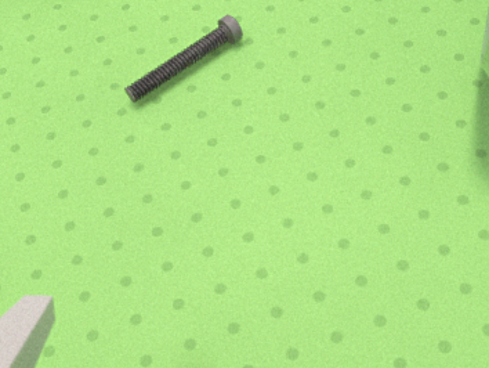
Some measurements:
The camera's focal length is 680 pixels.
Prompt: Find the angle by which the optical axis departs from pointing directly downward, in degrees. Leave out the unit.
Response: 34

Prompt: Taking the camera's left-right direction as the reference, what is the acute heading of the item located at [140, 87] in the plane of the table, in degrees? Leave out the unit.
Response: 38

